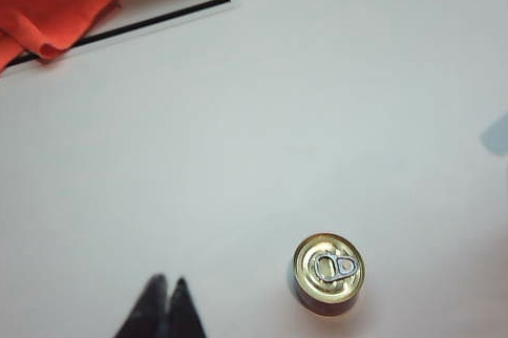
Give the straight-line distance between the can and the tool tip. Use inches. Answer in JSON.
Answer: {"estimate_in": 10.7}
